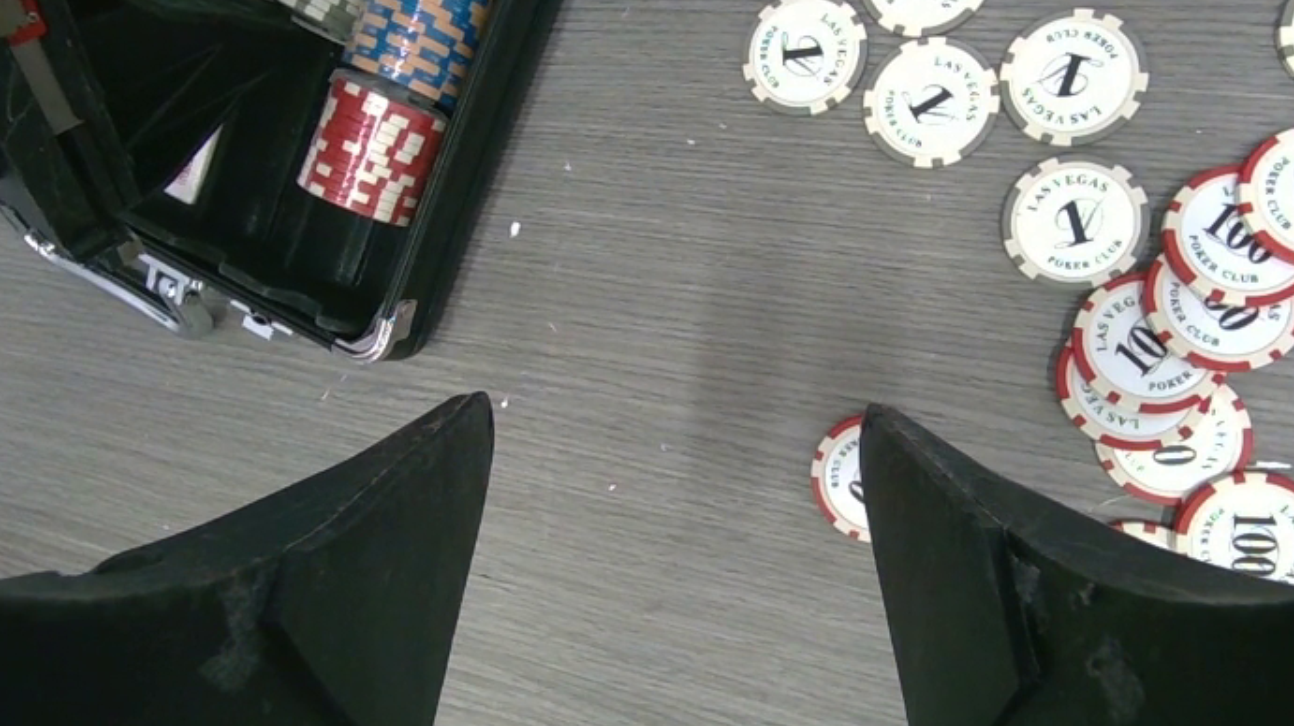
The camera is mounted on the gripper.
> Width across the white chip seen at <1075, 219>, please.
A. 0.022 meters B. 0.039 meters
B
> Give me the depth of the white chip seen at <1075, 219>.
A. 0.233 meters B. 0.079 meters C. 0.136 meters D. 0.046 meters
A
